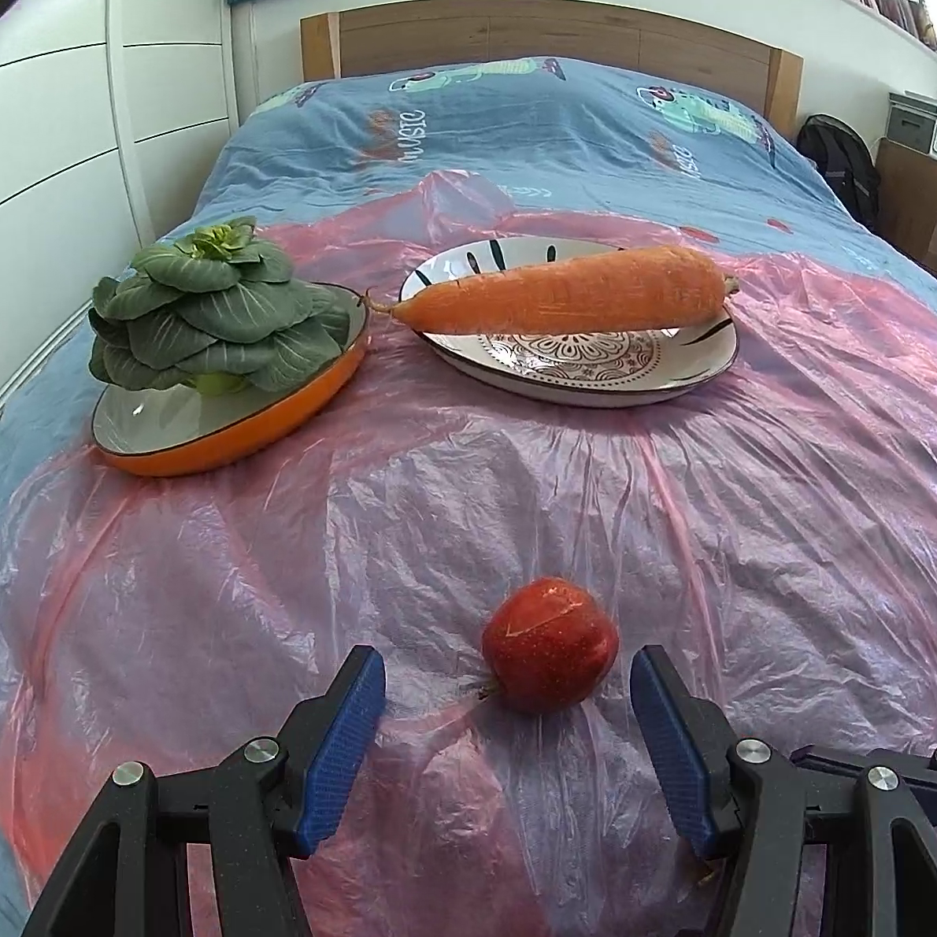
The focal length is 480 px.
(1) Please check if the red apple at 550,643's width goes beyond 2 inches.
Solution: No.
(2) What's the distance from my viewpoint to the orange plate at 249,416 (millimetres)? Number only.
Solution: 178
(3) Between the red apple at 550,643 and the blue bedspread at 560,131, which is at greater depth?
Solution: blue bedspread
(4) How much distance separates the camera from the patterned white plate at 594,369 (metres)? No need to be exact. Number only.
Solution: 0.23
